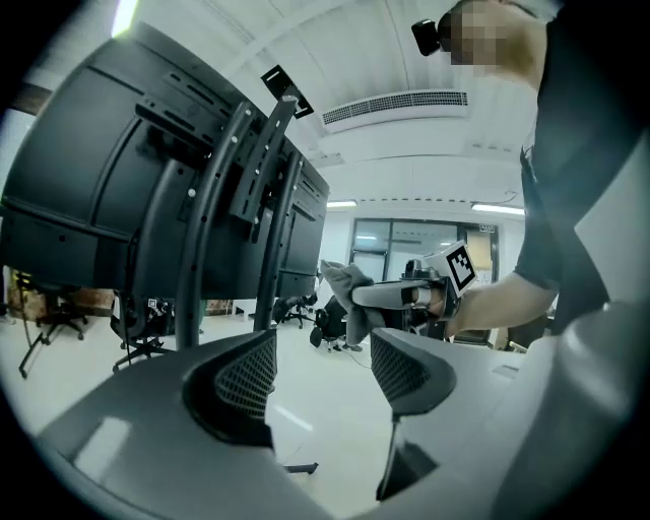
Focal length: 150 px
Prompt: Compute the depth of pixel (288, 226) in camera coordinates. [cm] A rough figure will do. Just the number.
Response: 63

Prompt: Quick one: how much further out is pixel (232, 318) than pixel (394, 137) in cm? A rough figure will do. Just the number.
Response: 108

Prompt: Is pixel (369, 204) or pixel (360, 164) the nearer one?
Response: pixel (360, 164)

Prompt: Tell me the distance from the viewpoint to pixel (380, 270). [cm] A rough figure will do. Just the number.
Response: 365

